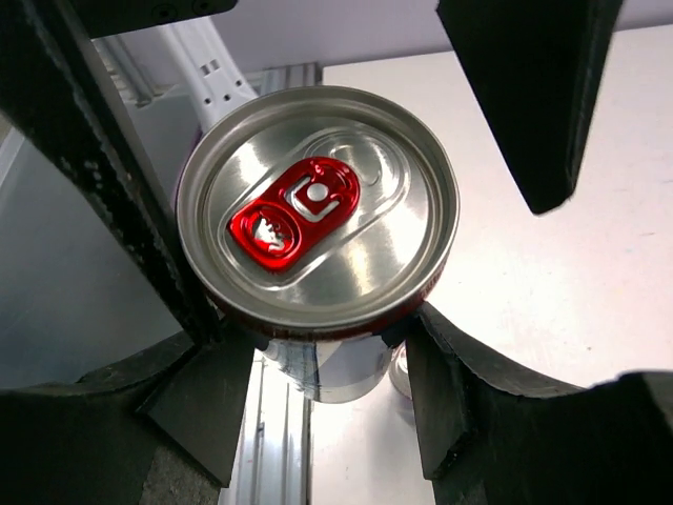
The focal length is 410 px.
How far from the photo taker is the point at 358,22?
0.64m

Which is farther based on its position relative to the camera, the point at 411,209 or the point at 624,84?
the point at 624,84

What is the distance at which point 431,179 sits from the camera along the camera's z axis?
7.9 cm

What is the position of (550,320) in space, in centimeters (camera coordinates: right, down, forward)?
(21.6, 7.4, 43.2)

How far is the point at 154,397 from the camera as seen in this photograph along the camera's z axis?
0.226ft

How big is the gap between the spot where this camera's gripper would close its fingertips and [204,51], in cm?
31.7

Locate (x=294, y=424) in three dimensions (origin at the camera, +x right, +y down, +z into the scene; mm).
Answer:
(-50, 174, 412)

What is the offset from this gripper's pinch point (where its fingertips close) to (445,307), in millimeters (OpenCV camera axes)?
(116, 45, 305)

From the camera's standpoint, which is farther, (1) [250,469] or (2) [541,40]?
(1) [250,469]

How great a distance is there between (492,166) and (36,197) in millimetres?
678

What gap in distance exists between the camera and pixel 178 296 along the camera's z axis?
0.07m

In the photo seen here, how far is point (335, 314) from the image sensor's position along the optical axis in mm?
67

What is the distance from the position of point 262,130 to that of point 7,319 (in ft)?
2.02

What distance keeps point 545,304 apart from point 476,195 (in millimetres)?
160

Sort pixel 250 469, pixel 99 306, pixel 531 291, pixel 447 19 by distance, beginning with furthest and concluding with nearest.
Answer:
pixel 99 306, pixel 531 291, pixel 250 469, pixel 447 19

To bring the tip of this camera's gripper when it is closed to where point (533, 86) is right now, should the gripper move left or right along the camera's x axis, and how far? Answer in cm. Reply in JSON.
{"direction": "right", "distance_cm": 5.1}

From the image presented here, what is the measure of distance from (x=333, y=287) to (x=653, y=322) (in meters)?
0.47

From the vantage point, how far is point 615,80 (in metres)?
0.59

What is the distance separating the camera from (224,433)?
0.351 feet

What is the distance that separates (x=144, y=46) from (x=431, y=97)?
465mm

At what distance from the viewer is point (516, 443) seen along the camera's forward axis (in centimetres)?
5.3

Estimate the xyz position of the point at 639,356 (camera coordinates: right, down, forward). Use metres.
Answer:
(0.290, 0.104, 0.402)

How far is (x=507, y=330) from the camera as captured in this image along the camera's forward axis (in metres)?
0.43

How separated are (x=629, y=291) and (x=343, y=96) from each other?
1.542 feet

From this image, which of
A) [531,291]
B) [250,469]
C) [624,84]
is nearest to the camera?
[250,469]

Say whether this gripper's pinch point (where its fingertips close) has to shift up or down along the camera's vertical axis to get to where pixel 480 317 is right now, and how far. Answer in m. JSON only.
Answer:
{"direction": "down", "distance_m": 0.053}

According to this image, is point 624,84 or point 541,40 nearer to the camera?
point 541,40
